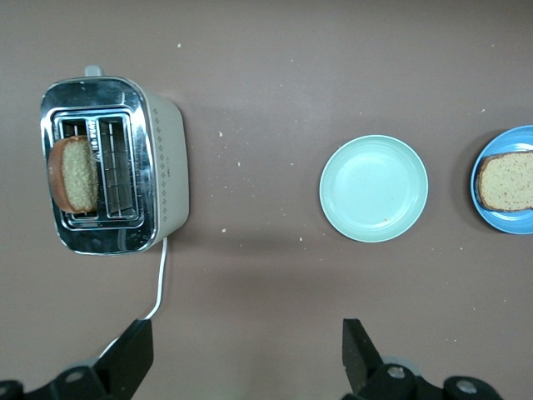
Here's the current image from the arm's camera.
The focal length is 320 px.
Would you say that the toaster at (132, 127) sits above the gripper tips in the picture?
Yes.
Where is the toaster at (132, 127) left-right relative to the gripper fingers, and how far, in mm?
Looks like 176 millimeters left.
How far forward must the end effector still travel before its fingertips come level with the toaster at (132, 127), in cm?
28.5 centimeters more.
